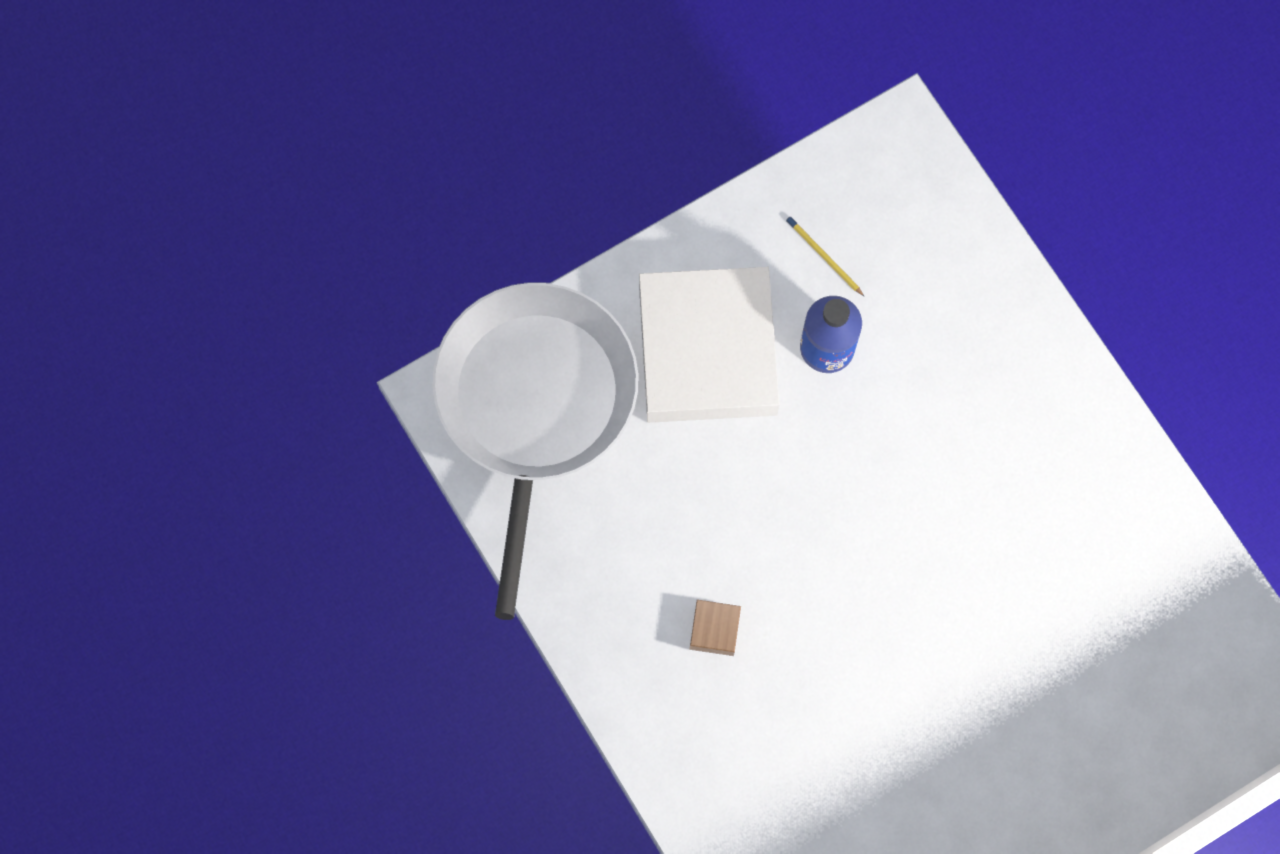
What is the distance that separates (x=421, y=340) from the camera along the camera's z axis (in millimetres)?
3672

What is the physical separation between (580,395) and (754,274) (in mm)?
250

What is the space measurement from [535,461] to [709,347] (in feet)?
0.80

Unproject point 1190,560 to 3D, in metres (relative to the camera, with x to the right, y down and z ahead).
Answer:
(0.639, 0.155, 2.838)

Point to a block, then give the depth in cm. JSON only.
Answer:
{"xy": [715, 627], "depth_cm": 278.7}

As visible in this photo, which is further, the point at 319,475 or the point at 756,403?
the point at 319,475

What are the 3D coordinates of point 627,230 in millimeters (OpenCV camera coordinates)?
(-19, -299, 3721)

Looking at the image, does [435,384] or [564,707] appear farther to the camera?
[564,707]

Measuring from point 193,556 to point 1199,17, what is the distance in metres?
1.75

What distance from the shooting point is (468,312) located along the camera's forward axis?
2871mm

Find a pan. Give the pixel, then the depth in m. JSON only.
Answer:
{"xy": [533, 394], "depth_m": 2.885}

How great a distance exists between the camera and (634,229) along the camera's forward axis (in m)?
3.72

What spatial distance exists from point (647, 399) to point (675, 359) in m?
0.06

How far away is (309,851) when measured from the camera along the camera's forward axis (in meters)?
3.47

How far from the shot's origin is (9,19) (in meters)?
3.81

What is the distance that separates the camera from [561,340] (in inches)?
114.29

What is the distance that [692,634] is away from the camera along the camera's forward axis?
2.79 meters

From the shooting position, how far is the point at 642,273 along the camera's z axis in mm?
2881
